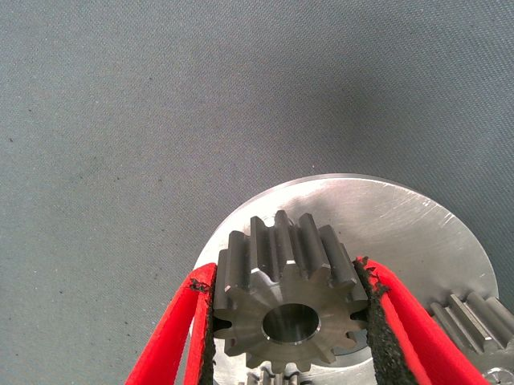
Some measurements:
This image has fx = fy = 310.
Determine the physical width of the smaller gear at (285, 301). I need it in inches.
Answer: 1.6 in
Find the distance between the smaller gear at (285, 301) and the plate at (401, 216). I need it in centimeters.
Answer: 7.1 cm
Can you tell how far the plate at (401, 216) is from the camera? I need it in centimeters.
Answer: 12.5 cm
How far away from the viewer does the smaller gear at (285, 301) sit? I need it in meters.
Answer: 0.079 m
